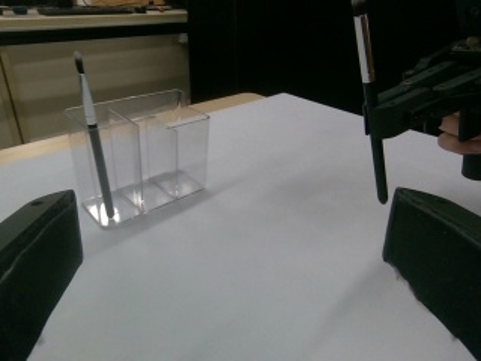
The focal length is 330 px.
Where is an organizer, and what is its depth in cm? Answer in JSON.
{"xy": [149, 131], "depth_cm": 28.8}
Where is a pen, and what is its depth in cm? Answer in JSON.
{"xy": [87, 103], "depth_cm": 24.2}
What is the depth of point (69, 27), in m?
1.052
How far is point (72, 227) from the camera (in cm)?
8.4
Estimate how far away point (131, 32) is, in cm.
118.8
